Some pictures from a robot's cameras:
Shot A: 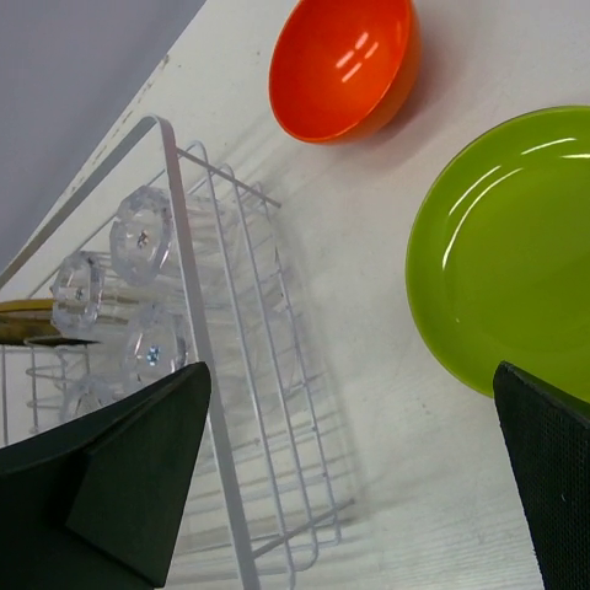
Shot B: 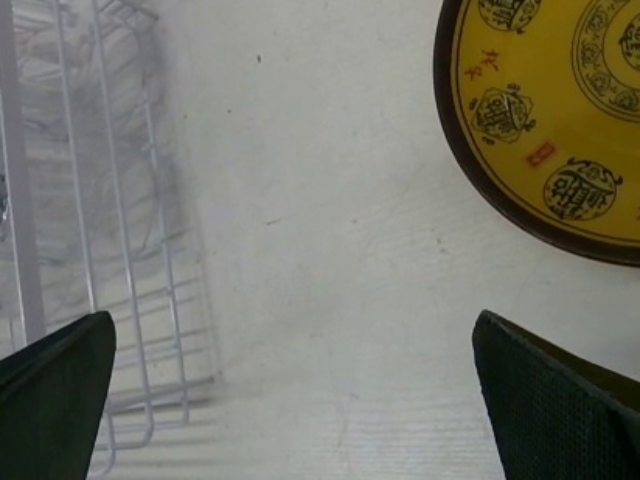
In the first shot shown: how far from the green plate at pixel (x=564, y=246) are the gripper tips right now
I estimate 6.2 inches.
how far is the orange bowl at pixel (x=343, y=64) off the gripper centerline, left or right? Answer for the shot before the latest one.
Looks like 0.2 inches to the left.
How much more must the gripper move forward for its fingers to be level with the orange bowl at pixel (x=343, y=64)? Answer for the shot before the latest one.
10.2 inches.
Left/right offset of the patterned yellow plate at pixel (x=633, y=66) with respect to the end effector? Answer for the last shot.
Looks like 4.4 inches to the right.
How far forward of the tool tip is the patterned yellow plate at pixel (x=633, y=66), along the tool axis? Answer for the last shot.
3.4 inches more.
